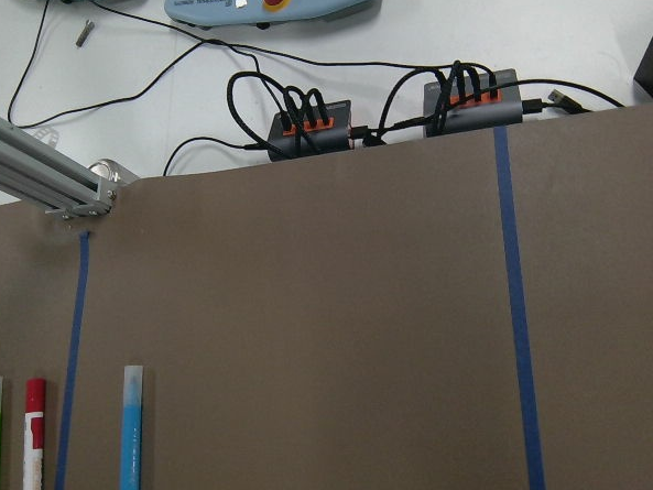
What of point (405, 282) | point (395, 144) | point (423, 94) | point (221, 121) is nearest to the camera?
point (405, 282)

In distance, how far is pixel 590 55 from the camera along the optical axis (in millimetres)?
527

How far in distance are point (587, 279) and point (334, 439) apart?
8.79 inches

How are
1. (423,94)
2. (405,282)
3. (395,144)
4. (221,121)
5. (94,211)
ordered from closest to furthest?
(405,282) → (395,144) → (94,211) → (423,94) → (221,121)

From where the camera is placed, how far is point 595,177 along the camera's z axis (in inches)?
15.35

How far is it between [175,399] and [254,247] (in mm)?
149

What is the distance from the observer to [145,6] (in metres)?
0.74

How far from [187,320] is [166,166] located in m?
0.26

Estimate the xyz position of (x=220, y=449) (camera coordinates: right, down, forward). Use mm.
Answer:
(-87, 168, 414)

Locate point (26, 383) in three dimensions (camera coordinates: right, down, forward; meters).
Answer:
(-0.284, 0.132, 0.475)

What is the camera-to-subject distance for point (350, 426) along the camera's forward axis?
39.0 centimetres

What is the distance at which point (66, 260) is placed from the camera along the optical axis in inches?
20.24

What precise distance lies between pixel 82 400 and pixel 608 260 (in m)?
0.46

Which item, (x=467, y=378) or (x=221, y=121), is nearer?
(x=467, y=378)

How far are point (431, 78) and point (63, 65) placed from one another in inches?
21.56

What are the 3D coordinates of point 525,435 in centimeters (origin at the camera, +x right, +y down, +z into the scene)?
(13.9, 13.3, 35.4)

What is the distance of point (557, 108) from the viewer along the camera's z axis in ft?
1.69

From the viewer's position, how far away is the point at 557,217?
0.39 metres

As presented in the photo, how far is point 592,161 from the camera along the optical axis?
1.292 ft

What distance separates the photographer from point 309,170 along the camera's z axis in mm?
462

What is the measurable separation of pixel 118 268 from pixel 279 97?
0.28 meters

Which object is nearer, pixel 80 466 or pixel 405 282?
pixel 405 282

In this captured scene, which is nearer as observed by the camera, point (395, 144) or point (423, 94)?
point (395, 144)
